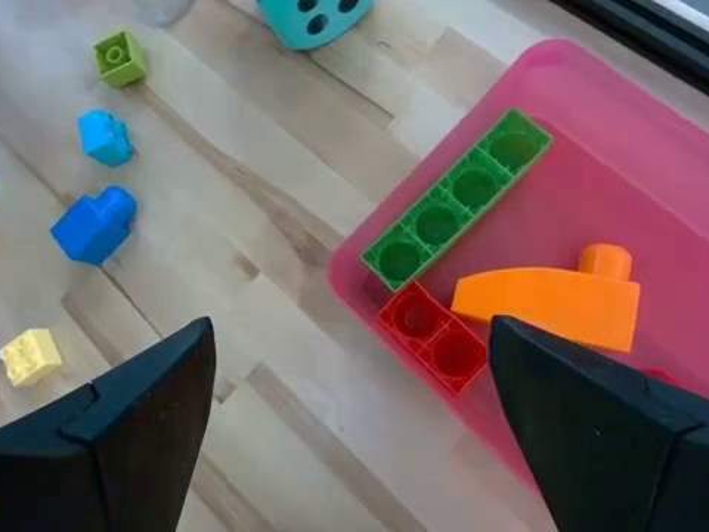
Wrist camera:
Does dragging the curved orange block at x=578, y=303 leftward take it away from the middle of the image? No
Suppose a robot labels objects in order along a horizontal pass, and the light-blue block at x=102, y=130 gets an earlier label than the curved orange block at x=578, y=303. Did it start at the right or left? Left
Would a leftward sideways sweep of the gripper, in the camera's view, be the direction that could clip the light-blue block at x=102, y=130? Yes
